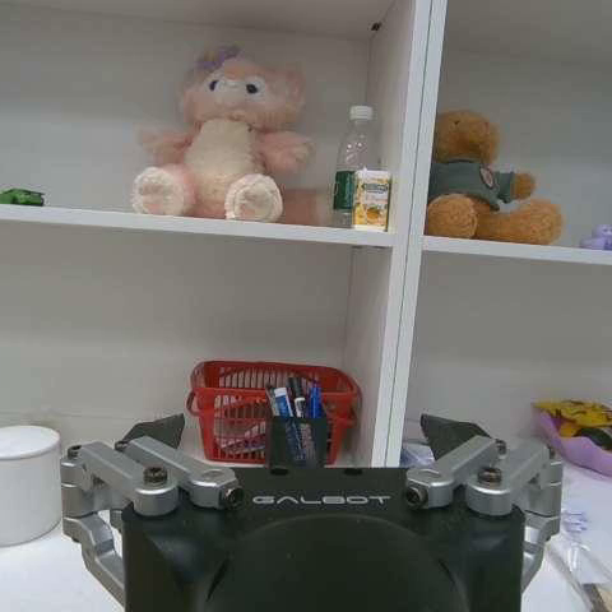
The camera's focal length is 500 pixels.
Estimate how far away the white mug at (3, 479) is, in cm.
50.4
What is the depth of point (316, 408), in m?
0.677
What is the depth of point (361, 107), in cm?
70.5
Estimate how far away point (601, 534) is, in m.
0.602
